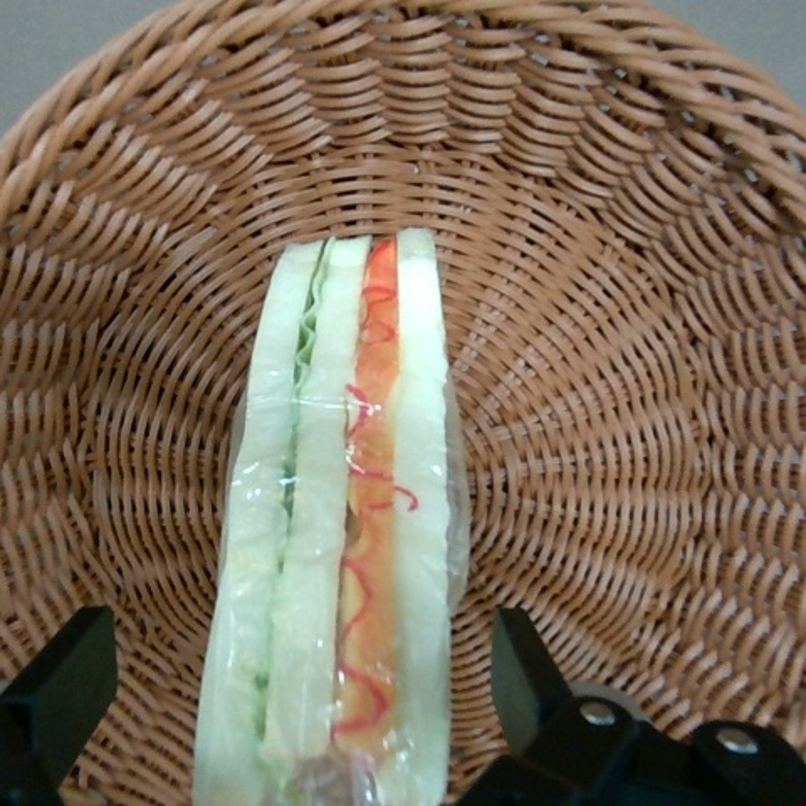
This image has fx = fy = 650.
Input: Which of the image's two halves, left or right, should you print if you want the part of the round reddish-brown wicker basket near (34, 420) out of the print?
Output: Right
Input: Pushing the round reddish-brown wicker basket near (34, 420) leftward: does that bring it nearer the image centre?
Output: No
